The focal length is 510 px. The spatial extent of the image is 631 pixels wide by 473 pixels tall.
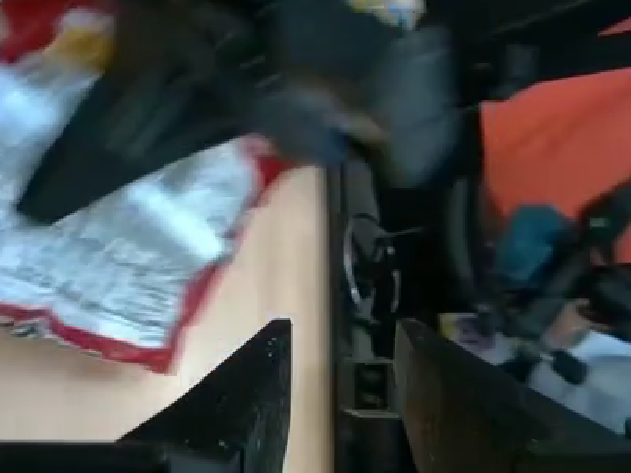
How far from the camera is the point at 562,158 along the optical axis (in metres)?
2.223

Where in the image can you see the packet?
(41, 245)

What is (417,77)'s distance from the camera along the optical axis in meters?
0.115

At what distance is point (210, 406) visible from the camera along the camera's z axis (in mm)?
66

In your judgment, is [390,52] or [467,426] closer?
[467,426]

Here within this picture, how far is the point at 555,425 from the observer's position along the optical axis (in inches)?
2.47

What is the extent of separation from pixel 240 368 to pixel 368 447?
0.355 m

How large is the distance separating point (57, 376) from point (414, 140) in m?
0.173

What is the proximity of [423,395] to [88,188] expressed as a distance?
111 millimetres

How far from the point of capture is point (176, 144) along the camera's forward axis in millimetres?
149

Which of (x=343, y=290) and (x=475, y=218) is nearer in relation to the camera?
(x=343, y=290)

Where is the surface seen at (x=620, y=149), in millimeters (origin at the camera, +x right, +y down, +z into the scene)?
(1253, -356, 2134)

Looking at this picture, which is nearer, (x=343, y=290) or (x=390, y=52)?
(x=390, y=52)

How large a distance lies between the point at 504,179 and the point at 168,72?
2.325m

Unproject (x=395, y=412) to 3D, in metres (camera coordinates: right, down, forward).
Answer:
(0.061, 0.137, 0.392)

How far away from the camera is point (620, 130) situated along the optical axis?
2.166 meters

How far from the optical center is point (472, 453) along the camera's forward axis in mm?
70

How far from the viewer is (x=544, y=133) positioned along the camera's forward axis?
2.303 metres
